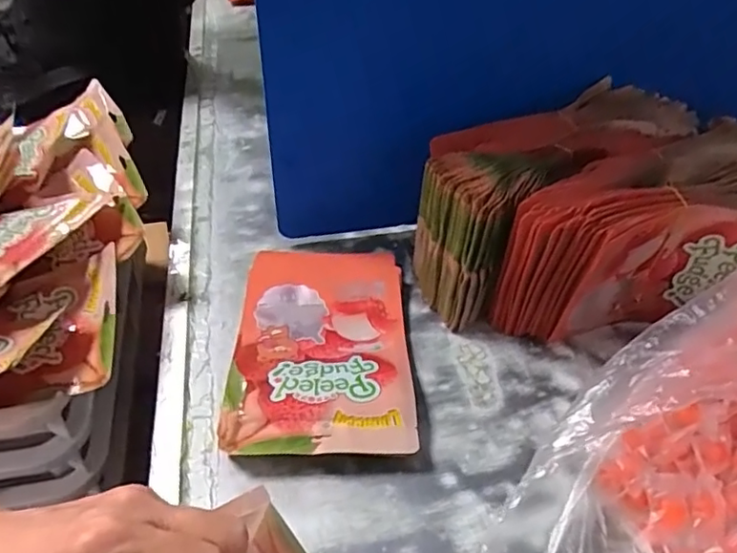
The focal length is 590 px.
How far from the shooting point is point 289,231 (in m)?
0.689

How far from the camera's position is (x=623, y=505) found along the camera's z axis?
1.508 ft

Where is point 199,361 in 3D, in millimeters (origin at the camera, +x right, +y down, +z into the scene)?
(-164, 82, 569)

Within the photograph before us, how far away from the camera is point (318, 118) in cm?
57.2

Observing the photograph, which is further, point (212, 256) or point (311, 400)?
point (212, 256)

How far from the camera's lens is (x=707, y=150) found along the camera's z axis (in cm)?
57.5

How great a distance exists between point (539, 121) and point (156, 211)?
71.6 centimetres

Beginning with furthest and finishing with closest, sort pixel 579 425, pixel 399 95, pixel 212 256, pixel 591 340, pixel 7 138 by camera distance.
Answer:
pixel 7 138 > pixel 212 256 > pixel 591 340 > pixel 399 95 > pixel 579 425

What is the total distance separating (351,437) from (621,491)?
0.215 m

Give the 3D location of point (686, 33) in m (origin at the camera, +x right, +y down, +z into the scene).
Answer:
(0.314, -0.239, 0.596)

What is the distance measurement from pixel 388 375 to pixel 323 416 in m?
0.074

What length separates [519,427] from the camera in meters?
0.521

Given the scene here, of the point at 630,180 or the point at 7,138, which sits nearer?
the point at 630,180

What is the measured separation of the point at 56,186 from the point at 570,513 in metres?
0.603

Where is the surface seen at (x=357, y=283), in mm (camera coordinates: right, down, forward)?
(-12, 7, 630)

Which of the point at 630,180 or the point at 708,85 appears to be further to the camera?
the point at 708,85

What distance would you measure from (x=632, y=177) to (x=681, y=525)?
0.290 m

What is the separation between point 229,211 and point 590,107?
43.6 centimetres

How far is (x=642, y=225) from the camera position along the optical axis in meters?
0.486

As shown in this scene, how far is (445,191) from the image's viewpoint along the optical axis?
0.531 m

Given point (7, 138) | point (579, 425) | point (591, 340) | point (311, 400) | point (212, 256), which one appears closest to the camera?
point (579, 425)

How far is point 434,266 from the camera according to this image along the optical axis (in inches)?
23.17

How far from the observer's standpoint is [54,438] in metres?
0.538
